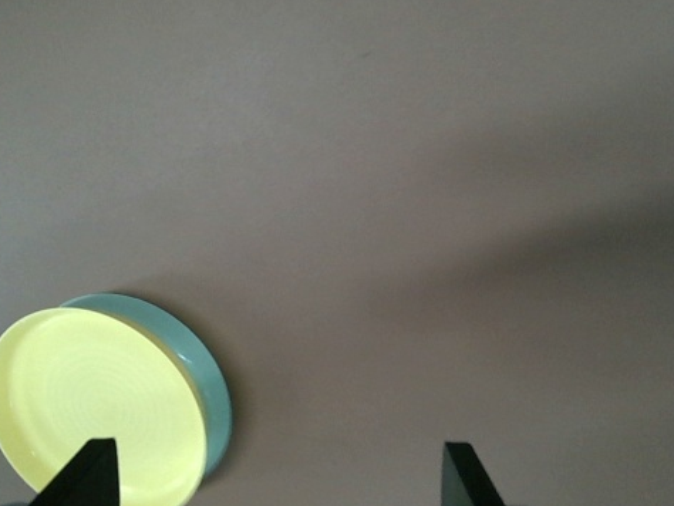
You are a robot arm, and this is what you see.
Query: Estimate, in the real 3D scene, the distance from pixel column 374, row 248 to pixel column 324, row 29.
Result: Around 141 mm
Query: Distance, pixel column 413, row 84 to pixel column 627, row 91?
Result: Around 121 mm
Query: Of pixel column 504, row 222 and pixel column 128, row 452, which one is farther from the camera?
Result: Pixel column 128, row 452
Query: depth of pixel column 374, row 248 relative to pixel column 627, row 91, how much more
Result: Around 52 mm
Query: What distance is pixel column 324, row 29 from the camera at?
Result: Around 337 mm
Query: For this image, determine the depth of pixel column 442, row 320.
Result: Around 370 mm
